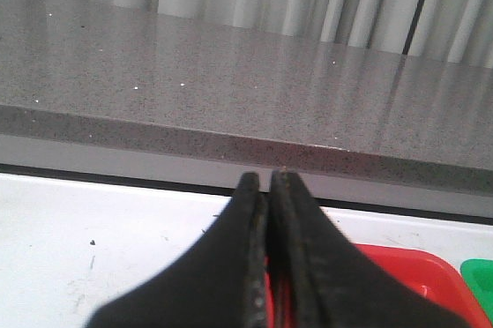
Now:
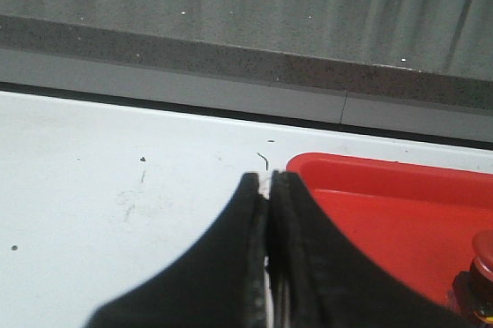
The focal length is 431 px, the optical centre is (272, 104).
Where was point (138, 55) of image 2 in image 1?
[90, 135]
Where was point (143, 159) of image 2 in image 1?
[92, 242]
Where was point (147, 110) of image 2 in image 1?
[98, 186]
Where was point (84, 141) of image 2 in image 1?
[35, 224]
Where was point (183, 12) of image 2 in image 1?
[136, 87]
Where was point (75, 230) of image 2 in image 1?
[27, 324]
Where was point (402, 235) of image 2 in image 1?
hidden
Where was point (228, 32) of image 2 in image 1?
[178, 110]
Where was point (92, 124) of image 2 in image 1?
[43, 205]
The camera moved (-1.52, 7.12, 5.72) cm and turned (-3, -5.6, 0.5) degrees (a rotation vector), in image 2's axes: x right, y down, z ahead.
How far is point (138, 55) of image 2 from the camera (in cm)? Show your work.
In image 1: (90, 135)
Lens distortion: small
Without the rotation = (90, 135) rotated by (3, 5.6, -0.5) degrees = (138, 113)
Shift in y = 113 - 55 = 58 px
Pixels from centre = 113 - 104 = 9 px
Depth = (focal length * move down - pixels from centre * move ahead) / shift = (431 * 7.12 - 9 * 5.72) / 58 = (3068.72 - 51.48) / 58 = 3017.24 / 58 = 52.0 cm
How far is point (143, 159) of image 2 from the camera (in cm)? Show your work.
In image 1: (92, 242)
Lens distortion: small
Without the rotation = (92, 242) rotated by (3, 5.6, -0.5) degrees = (143, 215)
Shift in y = 215 - 159 = 56 px
Pixels from centre = 215 - 104 = 111 px
Depth = (focal length * move down - pixels from centre * move ahead) / shift = (431 * 7.12 - 111 * 5.72) / 56 = (3068.72 - 634.92) / 56 = 2433.8 / 56 = 43.5 cm
